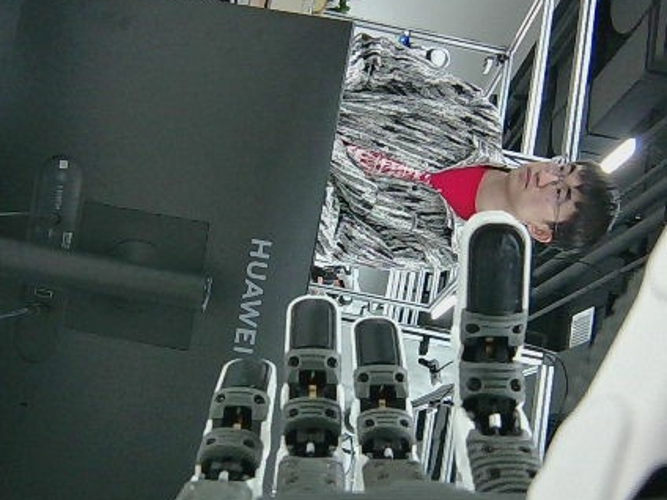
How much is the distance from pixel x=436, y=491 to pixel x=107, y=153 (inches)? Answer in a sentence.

The real-world distance between pixel x=436, y=491 and pixel x=107, y=153 is approximately 24.6 inches.

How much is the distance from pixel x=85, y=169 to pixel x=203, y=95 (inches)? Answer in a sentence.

The real-world distance between pixel x=85, y=169 and pixel x=203, y=95 is approximately 5.1 inches.

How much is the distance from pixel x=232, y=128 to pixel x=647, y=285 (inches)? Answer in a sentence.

The real-world distance between pixel x=232, y=128 and pixel x=647, y=285 is approximately 23.8 inches.

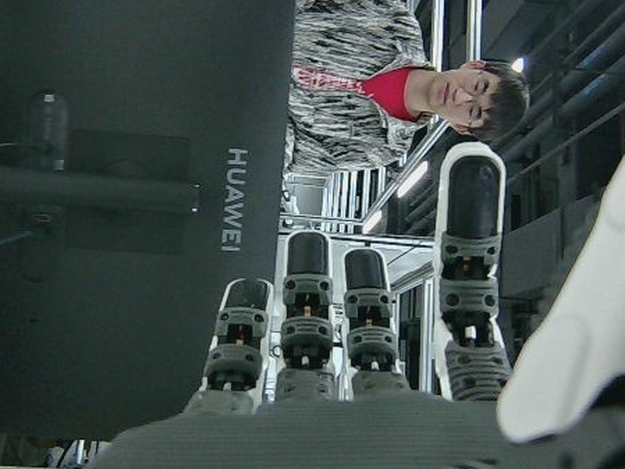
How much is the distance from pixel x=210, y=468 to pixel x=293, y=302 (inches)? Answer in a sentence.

The real-world distance between pixel x=210, y=468 and pixel x=293, y=302 is approximately 4.8 inches.

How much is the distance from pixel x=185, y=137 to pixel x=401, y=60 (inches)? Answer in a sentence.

The real-world distance between pixel x=185, y=137 and pixel x=401, y=60 is approximately 47.1 inches.

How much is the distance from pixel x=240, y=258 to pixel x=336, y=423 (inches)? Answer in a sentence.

The real-world distance between pixel x=240, y=258 and pixel x=336, y=423 is approximately 21.9 inches.

